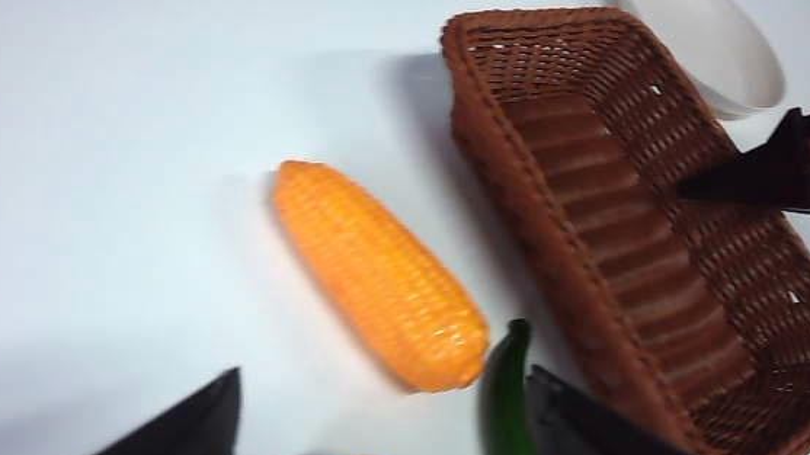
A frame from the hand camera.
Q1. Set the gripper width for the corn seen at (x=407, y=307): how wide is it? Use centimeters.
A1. The corn seen at (x=407, y=307): about 4.8 cm.

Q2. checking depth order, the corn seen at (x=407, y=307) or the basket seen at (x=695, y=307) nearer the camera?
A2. The corn is closer.

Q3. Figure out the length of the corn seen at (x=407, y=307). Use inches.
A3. It's 5.3 in long.

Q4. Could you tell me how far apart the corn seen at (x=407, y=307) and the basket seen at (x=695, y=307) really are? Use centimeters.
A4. Close to 21.8 cm.

